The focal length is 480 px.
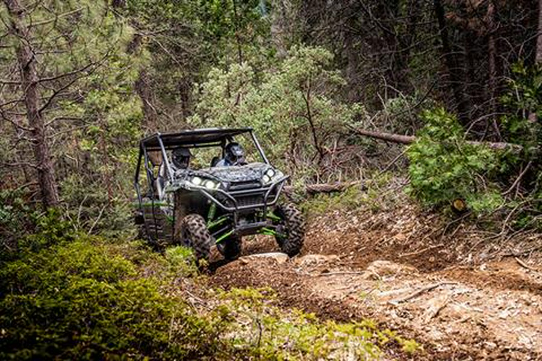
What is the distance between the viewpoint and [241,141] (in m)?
12.3

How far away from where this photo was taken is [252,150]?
1222cm

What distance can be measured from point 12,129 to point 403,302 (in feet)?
37.8

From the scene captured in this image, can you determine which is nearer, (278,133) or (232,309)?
(232,309)

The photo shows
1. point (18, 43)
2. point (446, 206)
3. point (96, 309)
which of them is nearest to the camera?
point (96, 309)

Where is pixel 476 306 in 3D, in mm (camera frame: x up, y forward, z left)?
(-1159, 4379, -1883)

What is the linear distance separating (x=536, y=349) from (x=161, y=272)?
3.38m

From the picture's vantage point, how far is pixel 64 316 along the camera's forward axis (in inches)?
82.5

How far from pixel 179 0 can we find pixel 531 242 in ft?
53.9

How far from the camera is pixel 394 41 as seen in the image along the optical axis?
13.6 metres

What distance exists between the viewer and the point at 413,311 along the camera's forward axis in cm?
439

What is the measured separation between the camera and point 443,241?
659cm

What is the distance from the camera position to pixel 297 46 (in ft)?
38.1

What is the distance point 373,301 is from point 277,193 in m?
2.66

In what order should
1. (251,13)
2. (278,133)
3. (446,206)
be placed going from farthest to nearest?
(251,13)
(278,133)
(446,206)

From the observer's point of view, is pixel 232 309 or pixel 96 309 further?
pixel 232 309

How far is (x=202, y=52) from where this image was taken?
61.4ft

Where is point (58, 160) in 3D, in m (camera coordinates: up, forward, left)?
(0.58, 14.19, 6.33)

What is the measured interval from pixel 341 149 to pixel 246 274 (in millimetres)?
6299

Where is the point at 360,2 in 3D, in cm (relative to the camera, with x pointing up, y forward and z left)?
(460, 1233, -231)

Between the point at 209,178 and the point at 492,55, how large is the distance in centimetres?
651

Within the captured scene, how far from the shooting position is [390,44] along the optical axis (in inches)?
533

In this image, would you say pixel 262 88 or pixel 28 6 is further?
pixel 262 88
